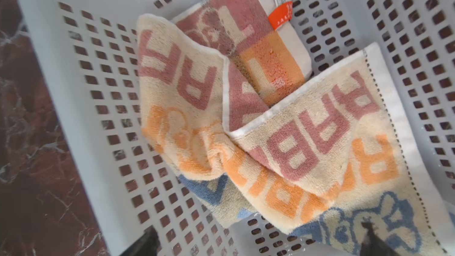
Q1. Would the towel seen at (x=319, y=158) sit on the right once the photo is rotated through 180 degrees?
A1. No

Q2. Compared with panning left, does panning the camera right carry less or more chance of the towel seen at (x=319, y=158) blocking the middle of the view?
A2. More

